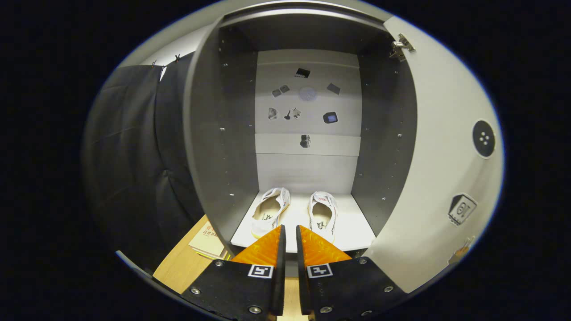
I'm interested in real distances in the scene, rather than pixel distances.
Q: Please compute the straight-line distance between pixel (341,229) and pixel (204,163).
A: Estimated: 0.334 m.
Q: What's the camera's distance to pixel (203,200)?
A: It's about 0.204 m away.
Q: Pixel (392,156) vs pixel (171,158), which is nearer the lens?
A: Going with pixel (392,156).
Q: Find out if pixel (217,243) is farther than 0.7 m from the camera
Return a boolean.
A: False
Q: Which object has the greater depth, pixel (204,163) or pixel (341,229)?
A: I'd go with pixel (341,229).
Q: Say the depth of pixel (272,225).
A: 0.284 m, roughly.
